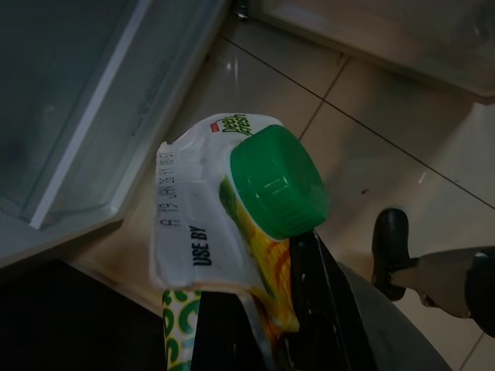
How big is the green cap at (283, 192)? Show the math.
True size ≈ 2.7 cm
Opposite edges: (250, 137), (307, 231)
Size in the image = √((307 - 250)² + (231 - 137)²) = 110 px
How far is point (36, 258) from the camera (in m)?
0.367
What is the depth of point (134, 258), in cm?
69.2
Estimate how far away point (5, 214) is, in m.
0.366
